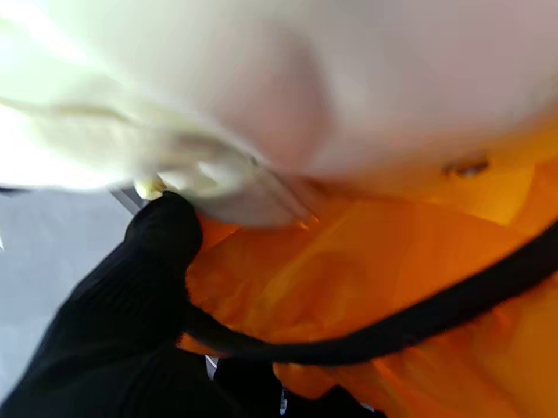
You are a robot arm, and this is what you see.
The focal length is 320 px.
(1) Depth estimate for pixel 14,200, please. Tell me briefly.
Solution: It's 0.721 meters away.
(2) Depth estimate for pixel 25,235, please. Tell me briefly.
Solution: It's 0.670 meters away.
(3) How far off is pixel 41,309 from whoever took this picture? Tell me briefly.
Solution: Estimated at 0.587 meters.
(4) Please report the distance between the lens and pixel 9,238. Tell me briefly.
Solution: Its depth is about 0.669 meters.
